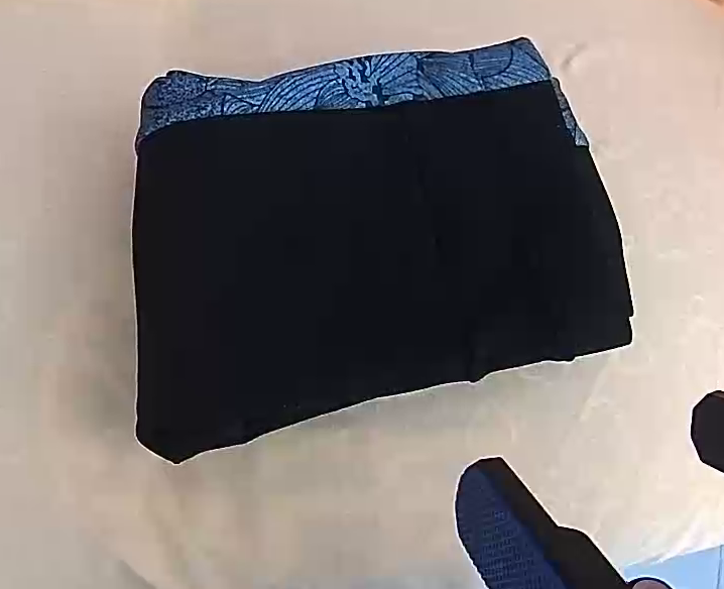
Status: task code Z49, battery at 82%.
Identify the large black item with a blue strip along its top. It is a folded piece of clothing, probably a pair of pants or shorts.
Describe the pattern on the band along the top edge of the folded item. Dark swirling, wavy lines
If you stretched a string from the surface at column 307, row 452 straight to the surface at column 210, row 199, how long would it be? approximately 169 mm
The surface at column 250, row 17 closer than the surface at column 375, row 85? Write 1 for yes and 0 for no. 0
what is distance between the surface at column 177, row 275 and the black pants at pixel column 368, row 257 approximately 107 mm
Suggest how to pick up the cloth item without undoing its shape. Grip all the folded layers together
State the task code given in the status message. The task code is Z49.
